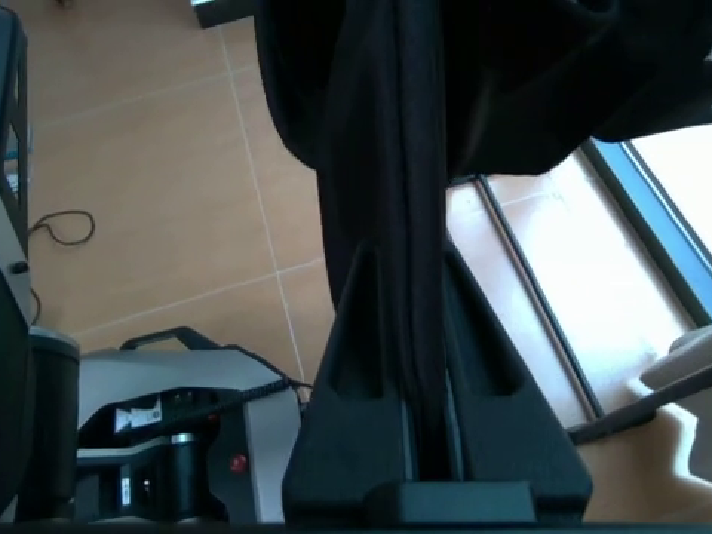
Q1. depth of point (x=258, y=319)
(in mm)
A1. 1258 mm

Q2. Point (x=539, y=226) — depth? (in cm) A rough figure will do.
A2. 131 cm

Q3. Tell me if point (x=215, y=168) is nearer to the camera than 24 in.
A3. No

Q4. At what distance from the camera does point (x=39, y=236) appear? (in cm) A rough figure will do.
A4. 144 cm

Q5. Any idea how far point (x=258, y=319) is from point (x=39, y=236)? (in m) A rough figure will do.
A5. 0.75 m

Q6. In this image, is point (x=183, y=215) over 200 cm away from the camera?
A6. No

